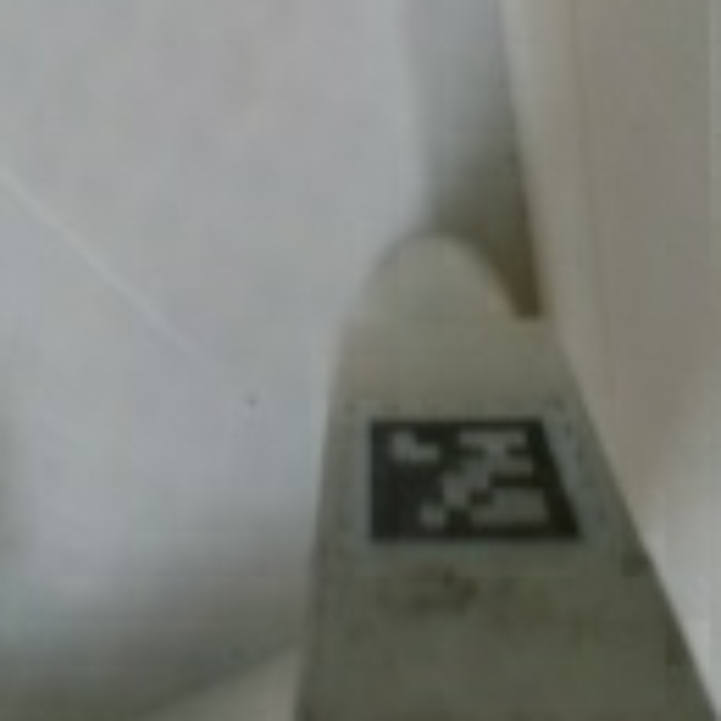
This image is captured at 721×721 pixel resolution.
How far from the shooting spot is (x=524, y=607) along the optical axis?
7.3cm

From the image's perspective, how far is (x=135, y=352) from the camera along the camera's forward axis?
0.147m

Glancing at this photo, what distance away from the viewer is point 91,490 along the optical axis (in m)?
0.150

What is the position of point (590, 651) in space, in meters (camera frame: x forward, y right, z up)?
(0.068, 0.018, -0.013)

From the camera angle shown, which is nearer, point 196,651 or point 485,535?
point 485,535

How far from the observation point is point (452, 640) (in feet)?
0.228

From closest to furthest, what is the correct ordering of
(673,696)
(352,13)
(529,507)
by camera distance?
(673,696)
(529,507)
(352,13)

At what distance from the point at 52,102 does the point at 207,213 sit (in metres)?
0.025

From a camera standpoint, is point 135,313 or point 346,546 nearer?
point 346,546

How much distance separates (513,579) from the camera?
7.6cm

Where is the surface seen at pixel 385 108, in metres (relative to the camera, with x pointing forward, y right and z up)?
(0.140, 0.004, 0.023)

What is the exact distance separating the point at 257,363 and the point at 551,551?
7.6 cm

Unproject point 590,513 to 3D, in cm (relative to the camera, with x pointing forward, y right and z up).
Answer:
(8.3, 2.2, -0.8)

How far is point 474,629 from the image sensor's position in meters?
0.071

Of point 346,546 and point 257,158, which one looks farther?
point 257,158

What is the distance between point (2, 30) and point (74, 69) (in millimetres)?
11

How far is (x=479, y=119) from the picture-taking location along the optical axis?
0.140 m

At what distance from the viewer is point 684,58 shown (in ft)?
0.379

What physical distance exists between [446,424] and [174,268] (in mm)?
61

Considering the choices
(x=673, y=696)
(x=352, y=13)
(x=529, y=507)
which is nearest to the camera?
(x=673, y=696)

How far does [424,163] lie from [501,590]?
0.073 metres

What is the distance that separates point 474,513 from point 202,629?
0.081 meters

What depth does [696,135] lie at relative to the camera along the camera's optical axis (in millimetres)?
117
